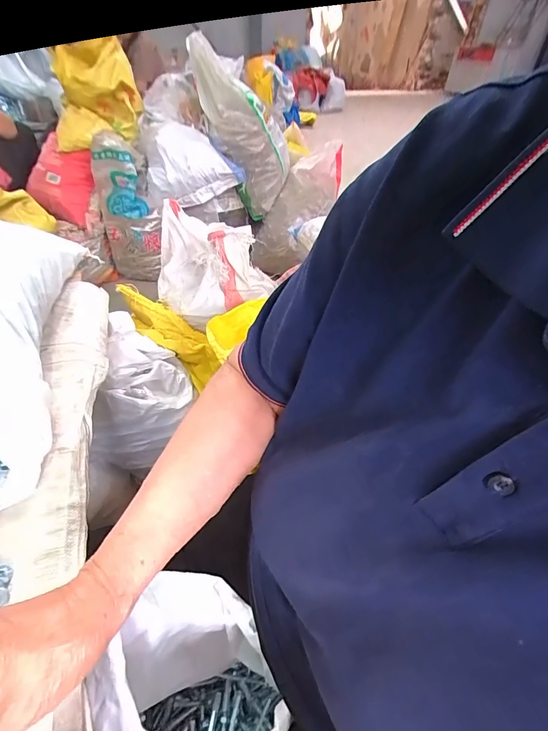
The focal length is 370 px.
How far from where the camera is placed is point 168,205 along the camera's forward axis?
941 millimetres

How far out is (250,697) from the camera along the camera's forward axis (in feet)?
1.840

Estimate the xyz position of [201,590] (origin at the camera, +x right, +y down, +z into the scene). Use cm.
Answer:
(-9.7, 30.0, 48.8)

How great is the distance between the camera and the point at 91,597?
0.243 meters

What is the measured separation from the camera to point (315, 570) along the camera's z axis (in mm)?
259

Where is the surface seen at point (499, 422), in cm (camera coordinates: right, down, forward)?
(10.3, 2.6, 16.7)

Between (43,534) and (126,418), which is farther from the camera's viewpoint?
(126,418)

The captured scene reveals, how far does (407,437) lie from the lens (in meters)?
0.201

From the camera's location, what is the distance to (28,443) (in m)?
0.419

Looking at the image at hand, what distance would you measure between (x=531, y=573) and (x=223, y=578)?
16.76 inches

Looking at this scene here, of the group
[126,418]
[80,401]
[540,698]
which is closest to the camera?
[540,698]

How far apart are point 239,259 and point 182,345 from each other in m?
0.245

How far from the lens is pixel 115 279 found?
1608mm

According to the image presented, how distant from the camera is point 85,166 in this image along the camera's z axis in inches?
54.09

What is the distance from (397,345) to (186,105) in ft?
5.786

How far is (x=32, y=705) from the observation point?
0.202m

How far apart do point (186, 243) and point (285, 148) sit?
39.61 inches

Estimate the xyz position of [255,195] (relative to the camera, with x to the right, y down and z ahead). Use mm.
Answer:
(-79, -729, 1566)

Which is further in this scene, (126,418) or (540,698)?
(126,418)

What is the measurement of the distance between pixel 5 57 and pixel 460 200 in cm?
229.5

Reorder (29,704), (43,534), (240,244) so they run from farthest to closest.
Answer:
(240,244) → (43,534) → (29,704)

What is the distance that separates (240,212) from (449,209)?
1.553 meters

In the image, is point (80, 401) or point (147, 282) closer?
point (80, 401)
